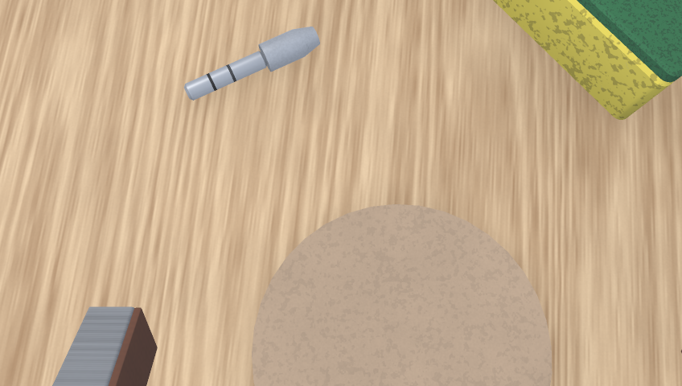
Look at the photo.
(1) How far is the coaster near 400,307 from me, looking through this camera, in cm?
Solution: around 19.7 cm
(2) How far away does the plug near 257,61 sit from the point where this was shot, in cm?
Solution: around 21.3 cm
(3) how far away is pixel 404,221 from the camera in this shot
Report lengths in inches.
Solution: around 8.0 in
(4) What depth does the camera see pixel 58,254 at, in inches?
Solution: around 8.0 in
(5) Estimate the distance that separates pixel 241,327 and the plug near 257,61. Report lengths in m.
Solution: around 0.091 m
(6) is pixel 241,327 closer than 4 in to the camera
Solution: no
